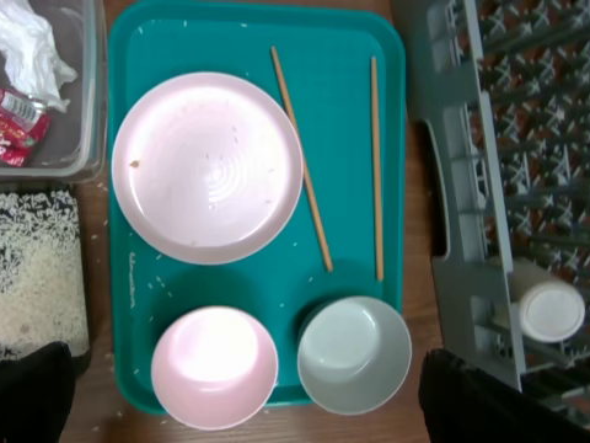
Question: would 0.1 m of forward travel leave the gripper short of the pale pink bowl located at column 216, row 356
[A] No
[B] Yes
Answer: B

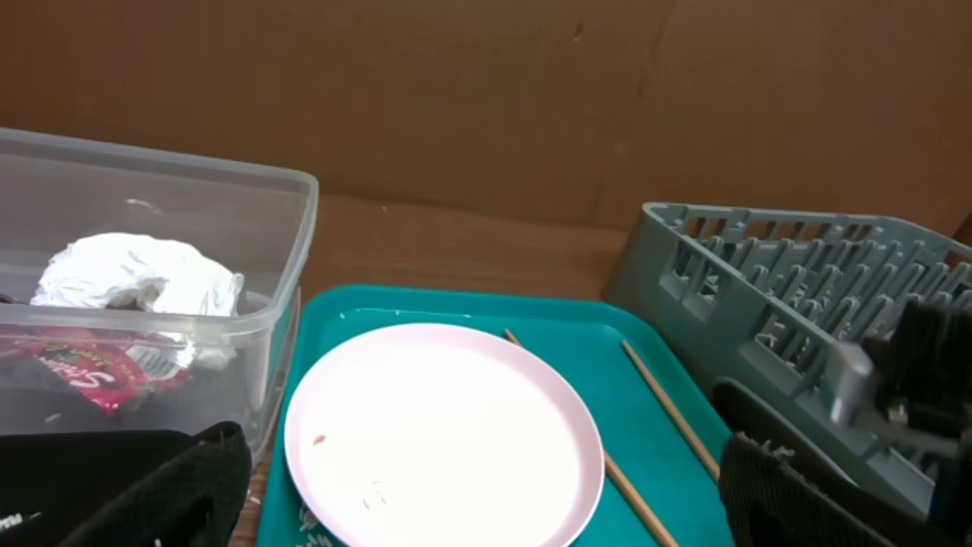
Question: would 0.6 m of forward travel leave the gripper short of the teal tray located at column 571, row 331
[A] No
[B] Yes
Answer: A

